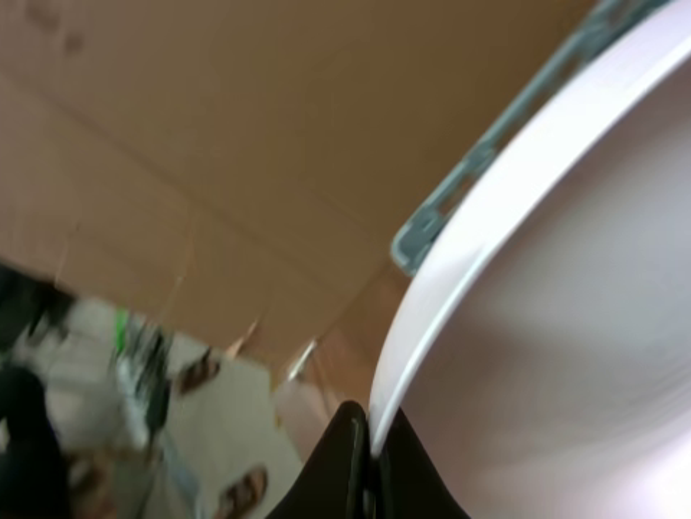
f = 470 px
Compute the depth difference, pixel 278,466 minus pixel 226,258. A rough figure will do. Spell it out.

one hundred fifteen centimetres

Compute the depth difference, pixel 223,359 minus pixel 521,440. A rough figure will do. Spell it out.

two hundred three centimetres

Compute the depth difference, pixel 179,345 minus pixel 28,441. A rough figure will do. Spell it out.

eighty-five centimetres

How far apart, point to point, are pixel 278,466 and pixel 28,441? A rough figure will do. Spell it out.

eighty-one centimetres

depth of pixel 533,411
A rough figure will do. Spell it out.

twelve centimetres

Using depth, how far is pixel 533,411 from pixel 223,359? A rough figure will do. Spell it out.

two hundred sixteen centimetres

